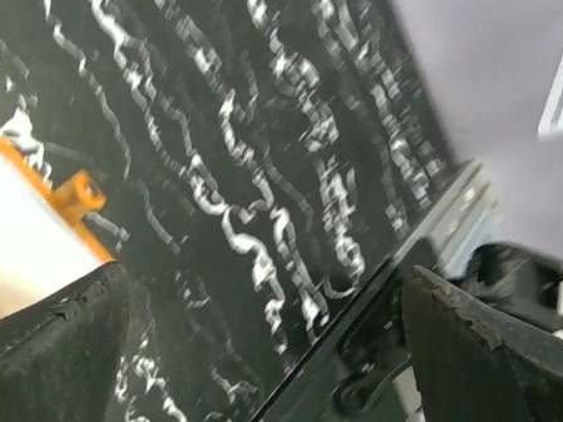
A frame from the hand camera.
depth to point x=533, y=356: 8.2 centimeters
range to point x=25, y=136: 29.6 centimeters
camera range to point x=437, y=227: 62.3 centimeters
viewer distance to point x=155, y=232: 34.8 centimeters
